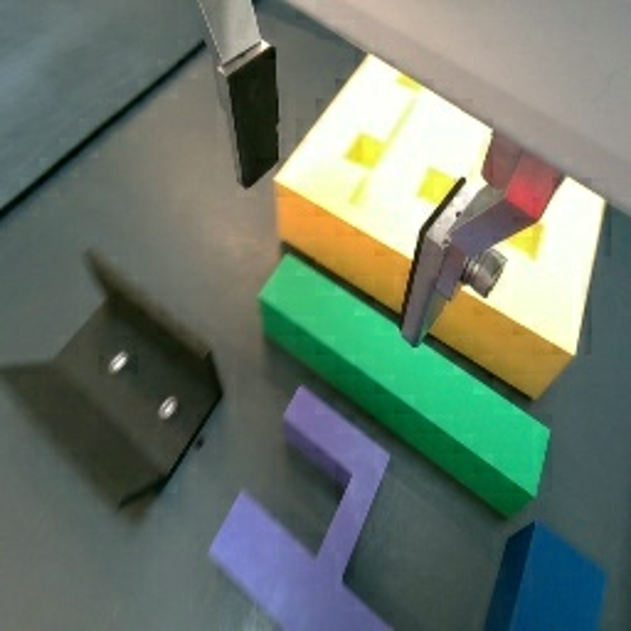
Prompt: Which one's further back, pixel column 223, row 62 or pixel column 62, row 595? Format: JSON
Response: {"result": "pixel column 62, row 595"}

Prompt: What is the distance between the camera and pixel column 215, row 183? I need it in cm. Format: JSON
Response: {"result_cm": 38.1}

Prompt: Please identify which of pixel column 247, row 85 and pixel column 269, row 442 is nearest the camera. Format: JSON
Response: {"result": "pixel column 247, row 85"}

Prompt: Depth reading at pixel column 545, row 218? I need it in cm. Format: JSON
Response: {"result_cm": 29.1}

